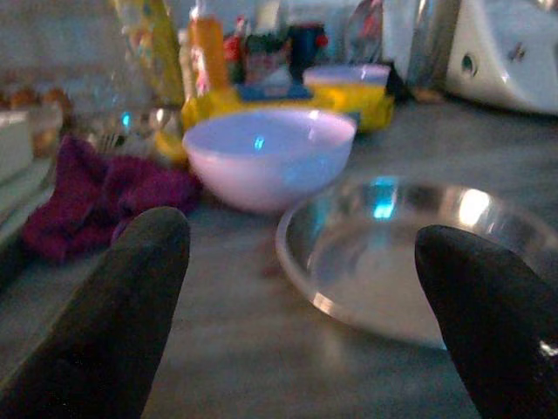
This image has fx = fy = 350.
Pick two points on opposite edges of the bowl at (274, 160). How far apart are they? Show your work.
Physical size ≈ 12.0 cm
Opposite edges: (189, 160), (346, 160)
Size in pixels = 346 − 189 = 157 px
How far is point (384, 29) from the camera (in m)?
0.63
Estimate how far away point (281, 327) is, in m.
0.19
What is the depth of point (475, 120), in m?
0.52
